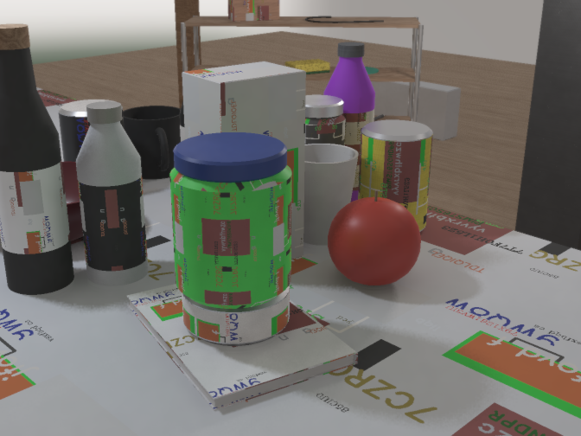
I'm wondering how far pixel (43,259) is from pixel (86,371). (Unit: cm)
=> 14.6
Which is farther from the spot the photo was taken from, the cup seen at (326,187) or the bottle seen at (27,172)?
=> cup
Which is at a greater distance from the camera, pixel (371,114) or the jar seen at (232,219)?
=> pixel (371,114)
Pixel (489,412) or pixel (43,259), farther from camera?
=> pixel (43,259)
